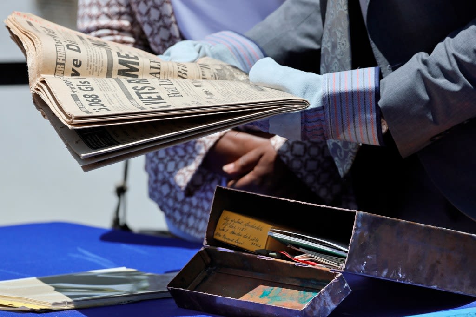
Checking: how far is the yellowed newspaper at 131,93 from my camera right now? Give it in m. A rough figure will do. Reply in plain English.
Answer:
The yellowed newspaper at 131,93 sits 1.1 metres from the camera.
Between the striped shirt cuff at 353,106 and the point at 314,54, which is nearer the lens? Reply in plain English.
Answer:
Looking at the point at 314,54 and the striped shirt cuff at 353,106, what sits nearer the lens is the striped shirt cuff at 353,106.
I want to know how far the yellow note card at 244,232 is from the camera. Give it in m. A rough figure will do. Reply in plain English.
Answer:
The yellow note card at 244,232 sits 1.2 metres from the camera.
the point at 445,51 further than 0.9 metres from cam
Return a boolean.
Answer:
True
